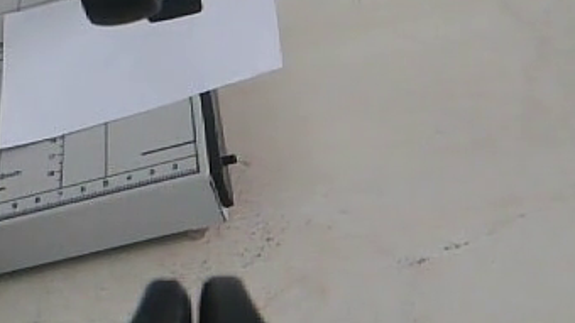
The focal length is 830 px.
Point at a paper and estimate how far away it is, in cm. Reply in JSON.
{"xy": [75, 75], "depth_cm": 39.7}
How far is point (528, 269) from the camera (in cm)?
30.7
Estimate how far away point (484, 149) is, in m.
0.350
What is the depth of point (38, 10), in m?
0.445
